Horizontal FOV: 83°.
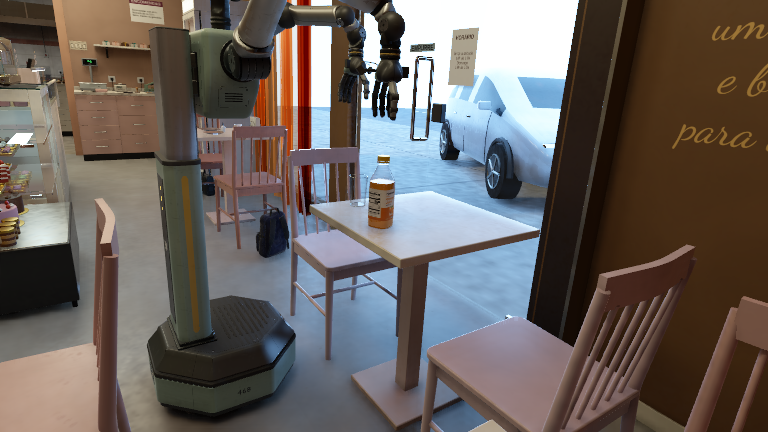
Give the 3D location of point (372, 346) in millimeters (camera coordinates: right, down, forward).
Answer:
(-55, 625, 2098)

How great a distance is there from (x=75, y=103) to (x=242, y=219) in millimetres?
4109

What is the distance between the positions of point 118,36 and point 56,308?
206.68 inches

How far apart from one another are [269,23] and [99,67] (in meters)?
6.312

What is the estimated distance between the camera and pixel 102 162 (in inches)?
230.12

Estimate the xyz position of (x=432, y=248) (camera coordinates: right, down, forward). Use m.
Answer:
(0.143, 0.096, 1.291)

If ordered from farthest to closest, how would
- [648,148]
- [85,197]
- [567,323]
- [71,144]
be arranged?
[71,144], [85,197], [567,323], [648,148]

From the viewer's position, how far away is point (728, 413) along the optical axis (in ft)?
4.783

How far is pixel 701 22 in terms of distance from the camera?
1.390 meters

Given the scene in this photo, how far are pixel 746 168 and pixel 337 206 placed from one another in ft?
4.364

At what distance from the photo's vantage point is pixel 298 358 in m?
1.978

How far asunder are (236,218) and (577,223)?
2264 mm

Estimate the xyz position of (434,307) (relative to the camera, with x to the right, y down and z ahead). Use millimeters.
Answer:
(288, 521, 2497)

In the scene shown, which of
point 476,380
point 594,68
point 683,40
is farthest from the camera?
point 594,68

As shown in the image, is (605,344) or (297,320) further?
(297,320)

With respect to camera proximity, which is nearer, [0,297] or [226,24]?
[226,24]

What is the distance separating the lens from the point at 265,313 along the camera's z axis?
6.047 ft

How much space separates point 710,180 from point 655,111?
29.5 centimetres

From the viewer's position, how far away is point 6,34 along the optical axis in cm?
903.9

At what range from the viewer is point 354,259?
1.939 meters

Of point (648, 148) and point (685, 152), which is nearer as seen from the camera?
point (685, 152)

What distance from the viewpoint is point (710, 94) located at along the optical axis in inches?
54.83

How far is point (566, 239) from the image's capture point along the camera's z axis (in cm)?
188.3
